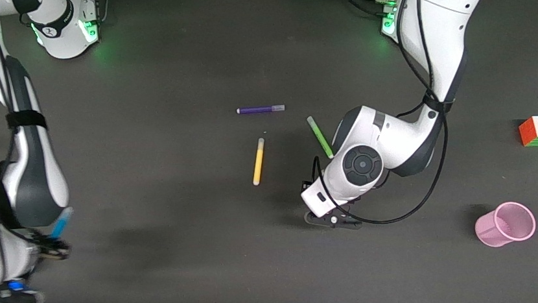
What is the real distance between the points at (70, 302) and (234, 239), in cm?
42.1
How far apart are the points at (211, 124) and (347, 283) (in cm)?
54.5
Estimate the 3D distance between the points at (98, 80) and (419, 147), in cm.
89.9
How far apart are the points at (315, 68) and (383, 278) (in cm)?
60.6
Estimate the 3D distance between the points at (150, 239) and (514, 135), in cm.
99.5
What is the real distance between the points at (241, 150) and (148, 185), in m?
0.266
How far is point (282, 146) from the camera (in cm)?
113.9
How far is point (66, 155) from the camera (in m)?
1.157
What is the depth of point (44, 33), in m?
1.172
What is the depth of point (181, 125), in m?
1.174
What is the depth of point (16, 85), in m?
0.606
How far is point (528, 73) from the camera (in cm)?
118.2
